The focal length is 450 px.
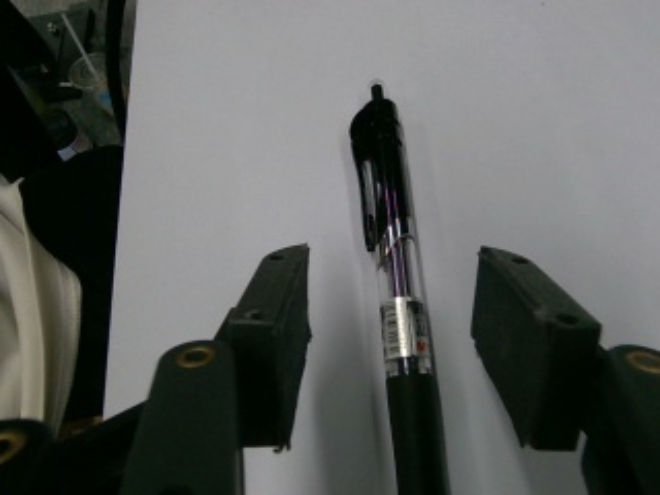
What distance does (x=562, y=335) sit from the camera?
0.219 ft

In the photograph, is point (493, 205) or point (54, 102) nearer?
point (493, 205)

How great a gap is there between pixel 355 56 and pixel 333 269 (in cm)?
8.4

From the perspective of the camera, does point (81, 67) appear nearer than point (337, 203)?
No

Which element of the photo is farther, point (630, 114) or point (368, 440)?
point (630, 114)

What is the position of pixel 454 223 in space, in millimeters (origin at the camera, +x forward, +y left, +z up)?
(135, -38, 7)

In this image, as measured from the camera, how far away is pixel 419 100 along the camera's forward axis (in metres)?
0.154

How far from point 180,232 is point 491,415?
4.21 inches

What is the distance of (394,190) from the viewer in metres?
0.131

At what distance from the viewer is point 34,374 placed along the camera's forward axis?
21.6cm

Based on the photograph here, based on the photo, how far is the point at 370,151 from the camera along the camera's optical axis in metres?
0.137

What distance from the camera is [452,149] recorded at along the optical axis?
0.476ft

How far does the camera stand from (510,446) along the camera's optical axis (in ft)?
0.359

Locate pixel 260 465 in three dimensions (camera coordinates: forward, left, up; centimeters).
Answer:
(11.6, 1.8, -5.6)

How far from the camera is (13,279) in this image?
0.766 ft

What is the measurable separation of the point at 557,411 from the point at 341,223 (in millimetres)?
83

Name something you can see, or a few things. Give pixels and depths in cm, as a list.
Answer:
- black pen (397,300): 11.7 cm

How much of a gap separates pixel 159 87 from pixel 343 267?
0.338ft
